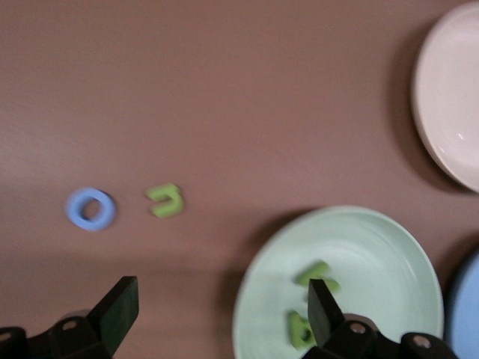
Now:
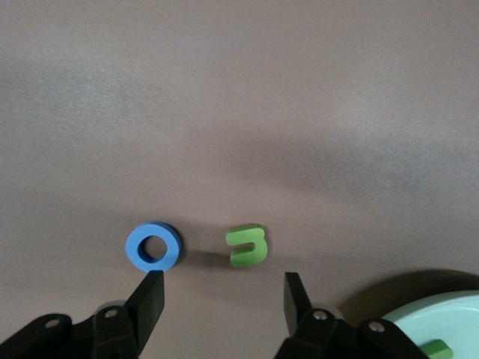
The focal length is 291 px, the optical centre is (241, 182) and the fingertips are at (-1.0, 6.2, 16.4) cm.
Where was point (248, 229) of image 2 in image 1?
[165, 186]
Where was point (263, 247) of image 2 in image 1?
[180, 200]
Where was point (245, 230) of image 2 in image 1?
[164, 187]
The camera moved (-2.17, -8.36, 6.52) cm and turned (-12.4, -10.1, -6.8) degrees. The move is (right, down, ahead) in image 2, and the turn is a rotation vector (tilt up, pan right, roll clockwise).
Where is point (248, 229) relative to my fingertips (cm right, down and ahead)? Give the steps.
In image 1: (165, 186)
Lens distortion: small
Without the rotation = (165, 186) rotated by (12.4, 10.1, 6.8) degrees = (221, 117)
Parallax in y = 117 - 229 = -112 px
Pixels from centre = 117 - 182 = -65 px
Depth = (focal length × move down - pixels from centre × move ahead) / parallax = (291 × (-8.36) - (-65) × 6.52) / (-112) = (-2432.76 - (-423.8)) / (-112) = -2008.96 / (-112) = 17.9 cm
Right of the camera = (x - centre x) × depth / focal length = (248 - 241) × 17.9 / 291 = 0.4 cm
Down from the camera = (y - centre y) × depth / focal length = (229 - 182) × 17.9 / 291 = 2.9 cm
Offset = (right, down, depth) - fingertips = (0.4, 2.9, 17.9) - (-1.0, 6.2, 16.4) = (1.4, -3.3, 1.5) cm
Between the fingers? no
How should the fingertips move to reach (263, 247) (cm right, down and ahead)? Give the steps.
In image 1: (180, 200)
Lens distortion: small
Without the rotation = (180, 200) rotated by (12.4, 10.1, 6.8) degrees = (234, 133)
Parallax in y = 133 - 247 = -114 px
Pixels from centre = 133 - 182 = -49 px
Depth = (focal length × move down - pixels from centre × move ahead) / parallax = (291 × (-8.36) - (-49) × 6.52) / (-114) = (-2432.76 - (-319.48)) / (-114) = -2113.28 / (-114) = 18.5 cm
Right of the camera = (x - centre x) × depth / focal length = (263 - 241) × 18.5 / 291 = 1.4 cm
Down from the camera = (y - centre y) × depth / focal length = (247 - 182) × 18.5 / 291 = 4.1 cm
Offset = (right, down, depth) - fingertips = (1.4, 4.1, 18.5) - (-1.0, 6.2, 16.4) = (2.4, -2.1, 2.1) cm
Between the fingers? no
